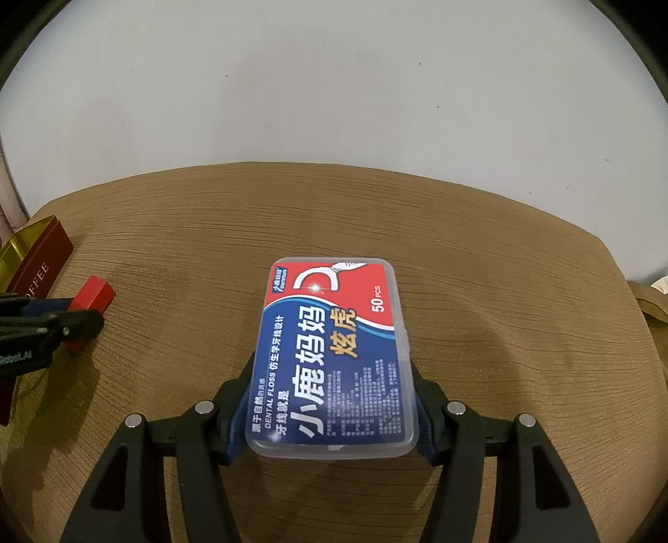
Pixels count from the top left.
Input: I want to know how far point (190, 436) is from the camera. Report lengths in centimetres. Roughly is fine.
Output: roughly 6 centimetres
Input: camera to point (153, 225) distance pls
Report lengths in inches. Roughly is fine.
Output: roughly 9 inches
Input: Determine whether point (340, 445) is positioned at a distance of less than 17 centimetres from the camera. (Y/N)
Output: Y
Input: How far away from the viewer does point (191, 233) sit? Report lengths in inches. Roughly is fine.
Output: roughly 8 inches
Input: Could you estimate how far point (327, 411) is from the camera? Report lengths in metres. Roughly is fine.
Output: roughly 0.08 metres
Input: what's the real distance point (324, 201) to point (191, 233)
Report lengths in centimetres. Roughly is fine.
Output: roughly 13 centimetres
